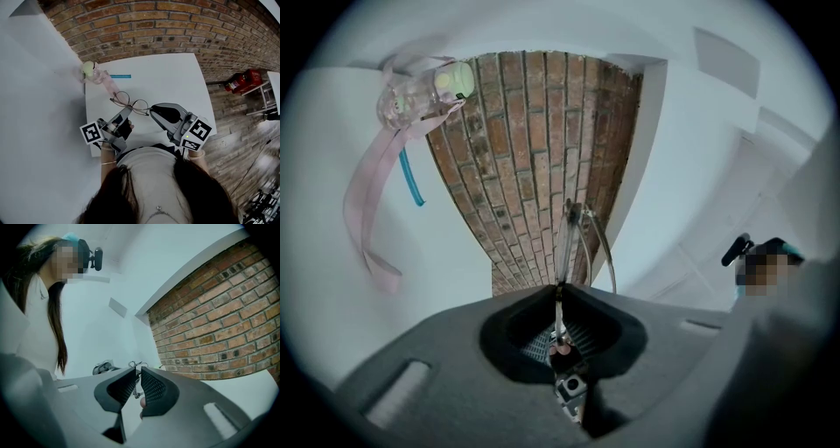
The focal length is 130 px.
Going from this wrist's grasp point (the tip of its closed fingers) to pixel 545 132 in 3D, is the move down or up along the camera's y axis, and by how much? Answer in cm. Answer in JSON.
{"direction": "up", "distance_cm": 33.3}

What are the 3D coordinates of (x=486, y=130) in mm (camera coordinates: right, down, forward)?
(-212, -259, 301)

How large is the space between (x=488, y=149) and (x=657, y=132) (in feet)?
1.734

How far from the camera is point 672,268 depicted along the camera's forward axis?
1.225 meters

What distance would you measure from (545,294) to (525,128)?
42.4 centimetres

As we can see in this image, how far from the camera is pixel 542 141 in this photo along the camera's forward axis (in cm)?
38.1

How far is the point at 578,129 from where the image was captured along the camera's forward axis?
0.393 metres

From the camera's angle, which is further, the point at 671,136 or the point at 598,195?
the point at 598,195

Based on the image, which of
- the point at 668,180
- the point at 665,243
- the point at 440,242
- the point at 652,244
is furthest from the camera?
the point at 665,243

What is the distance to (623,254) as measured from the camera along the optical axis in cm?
89.6

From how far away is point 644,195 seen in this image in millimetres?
500

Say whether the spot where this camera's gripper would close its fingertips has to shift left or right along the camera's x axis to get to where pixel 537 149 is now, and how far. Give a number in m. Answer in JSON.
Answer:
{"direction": "left", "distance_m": 0.084}

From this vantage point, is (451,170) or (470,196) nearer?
(451,170)

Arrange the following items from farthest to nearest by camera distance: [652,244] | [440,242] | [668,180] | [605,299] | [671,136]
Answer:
[652,244] > [668,180] > [671,136] > [440,242] > [605,299]

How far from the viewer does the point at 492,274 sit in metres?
0.774

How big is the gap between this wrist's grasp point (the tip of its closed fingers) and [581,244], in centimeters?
81.3

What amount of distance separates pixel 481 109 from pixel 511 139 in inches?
4.76

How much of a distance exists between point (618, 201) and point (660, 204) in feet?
0.759

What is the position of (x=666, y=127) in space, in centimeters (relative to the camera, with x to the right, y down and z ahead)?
(33.8, -30.5, 30.2)

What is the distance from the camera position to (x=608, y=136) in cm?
43.9

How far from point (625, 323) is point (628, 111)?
62.4cm

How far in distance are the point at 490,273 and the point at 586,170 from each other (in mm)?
664

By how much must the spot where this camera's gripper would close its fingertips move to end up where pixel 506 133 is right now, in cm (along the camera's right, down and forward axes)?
(-16.6, -31.3, 21.9)

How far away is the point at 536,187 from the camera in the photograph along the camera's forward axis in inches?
19.18

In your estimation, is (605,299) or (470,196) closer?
(605,299)

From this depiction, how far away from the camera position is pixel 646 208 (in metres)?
0.571

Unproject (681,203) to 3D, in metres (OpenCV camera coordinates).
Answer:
(0.791, -0.123, 0.691)
